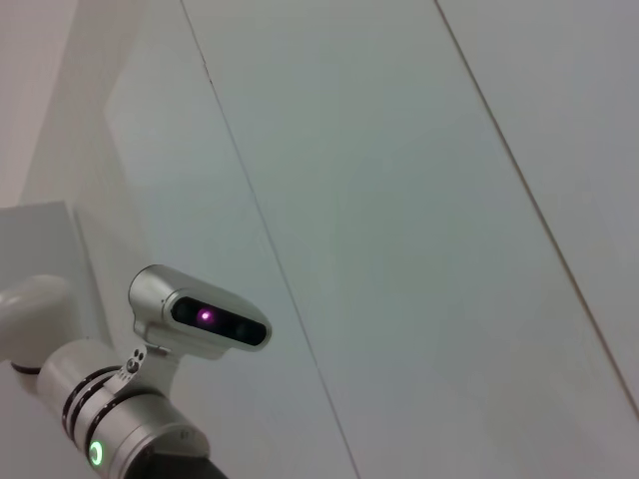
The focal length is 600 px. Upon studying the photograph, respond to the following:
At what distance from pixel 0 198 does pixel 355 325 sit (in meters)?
1.761

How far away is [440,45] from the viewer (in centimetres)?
56.0

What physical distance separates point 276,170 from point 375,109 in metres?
0.203

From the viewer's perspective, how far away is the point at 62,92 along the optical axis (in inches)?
55.50

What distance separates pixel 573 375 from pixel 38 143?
1.537 m

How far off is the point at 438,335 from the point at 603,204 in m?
0.221

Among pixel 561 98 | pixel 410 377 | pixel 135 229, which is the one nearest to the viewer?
pixel 561 98

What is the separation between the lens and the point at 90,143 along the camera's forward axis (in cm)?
131.8

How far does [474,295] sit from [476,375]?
0.263 ft

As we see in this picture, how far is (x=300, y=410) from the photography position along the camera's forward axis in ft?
2.776

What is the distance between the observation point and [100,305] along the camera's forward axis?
4.789 feet

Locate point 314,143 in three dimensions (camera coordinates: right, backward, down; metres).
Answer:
(-0.014, -0.725, -0.118)

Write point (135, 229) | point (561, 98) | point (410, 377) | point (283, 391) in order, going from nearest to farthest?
point (561, 98)
point (410, 377)
point (283, 391)
point (135, 229)

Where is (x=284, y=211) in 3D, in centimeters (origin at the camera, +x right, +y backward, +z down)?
(-5.5, -79.7, -4.0)

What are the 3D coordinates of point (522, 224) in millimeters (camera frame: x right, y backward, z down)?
(169, -523, -15)

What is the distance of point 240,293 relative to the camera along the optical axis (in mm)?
924

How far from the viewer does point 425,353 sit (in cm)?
63.9

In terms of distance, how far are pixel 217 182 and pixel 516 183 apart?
0.517 m

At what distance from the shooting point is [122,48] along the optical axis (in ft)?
3.646

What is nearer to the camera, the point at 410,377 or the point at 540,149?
the point at 540,149

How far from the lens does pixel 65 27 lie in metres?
1.329

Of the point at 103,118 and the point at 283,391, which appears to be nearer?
the point at 283,391

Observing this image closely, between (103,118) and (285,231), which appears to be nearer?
(285,231)
